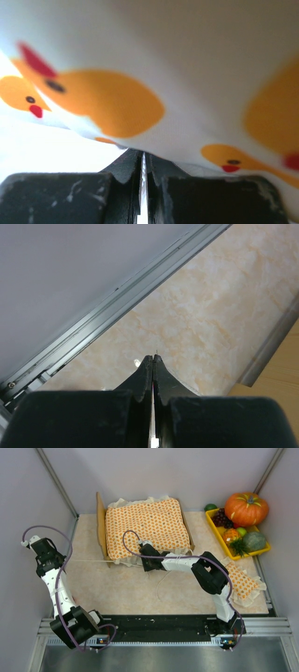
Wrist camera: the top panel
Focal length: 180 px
Prompt: Camera distance of the spot at pixel <38, 127>? Report lengths in centimeters. Round it.
Response: The spot at pixel <38, 127> appears at a camera distance of 17 cm.

Prompt: The spot at pixel <71, 135> is how far from the camera? Report lengths in centimeters. Round it.
Response: The scene depth at the spot at pixel <71, 135> is 16 cm.

Prompt: depth from camera for the spot at pixel <57, 193>
Report lengths in centimeters. Round it.
Response: Relative to the camera, the spot at pixel <57, 193> sits at a depth of 3 cm.

Prompt: Next, the distance between the spot at pixel <71, 135> and the spot at pixel <28, 145>. Report lengths in centimeters. Round it.
Response: The distance of the spot at pixel <71, 135> from the spot at pixel <28, 145> is about 5 cm.

